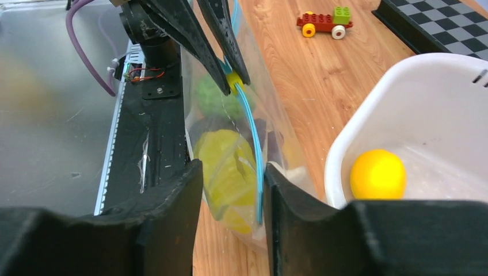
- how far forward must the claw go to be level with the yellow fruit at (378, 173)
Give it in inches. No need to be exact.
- 3in
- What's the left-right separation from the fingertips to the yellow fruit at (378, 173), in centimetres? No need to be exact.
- Right: 18cm
